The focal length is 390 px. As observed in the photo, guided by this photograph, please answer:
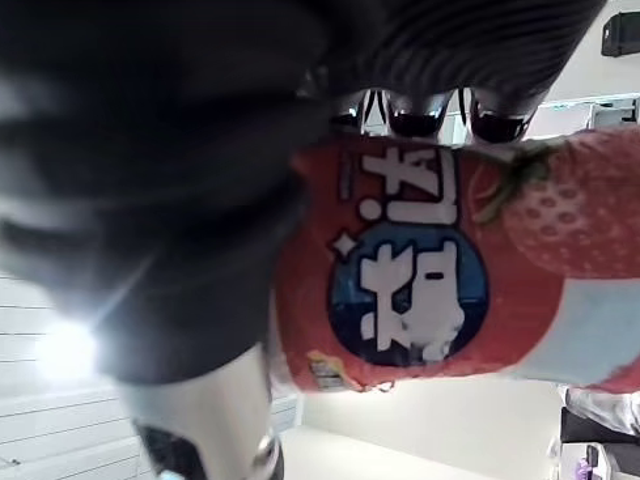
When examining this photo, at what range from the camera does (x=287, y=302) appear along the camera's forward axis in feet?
0.26

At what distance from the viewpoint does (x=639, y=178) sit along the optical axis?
0.258ft

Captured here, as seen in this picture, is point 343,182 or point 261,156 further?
point 343,182

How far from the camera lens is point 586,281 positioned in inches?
2.95

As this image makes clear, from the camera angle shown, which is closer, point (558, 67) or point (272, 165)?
point (272, 165)

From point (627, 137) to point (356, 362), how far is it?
0.08m

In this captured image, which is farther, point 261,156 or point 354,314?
point 354,314

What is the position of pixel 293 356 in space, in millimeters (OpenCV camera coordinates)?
(-5, 24, 80)

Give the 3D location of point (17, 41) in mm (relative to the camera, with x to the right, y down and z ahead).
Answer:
(-29, -19, 42)

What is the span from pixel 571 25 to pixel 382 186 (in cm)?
4.1

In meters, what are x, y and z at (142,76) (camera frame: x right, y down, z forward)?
(-0.019, -0.017, 0.045)

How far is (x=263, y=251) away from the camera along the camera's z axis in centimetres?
6.1

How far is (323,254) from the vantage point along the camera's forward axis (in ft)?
0.25

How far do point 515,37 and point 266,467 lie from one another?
0.09 meters

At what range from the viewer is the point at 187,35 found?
4.5 centimetres

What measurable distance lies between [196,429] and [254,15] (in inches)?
2.45

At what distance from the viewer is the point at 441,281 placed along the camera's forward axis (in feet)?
0.25

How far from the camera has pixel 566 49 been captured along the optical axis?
0.08 meters

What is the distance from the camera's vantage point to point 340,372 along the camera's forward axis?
8.0cm

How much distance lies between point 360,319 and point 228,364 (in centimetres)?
2.7

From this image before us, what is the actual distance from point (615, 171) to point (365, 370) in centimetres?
6.5
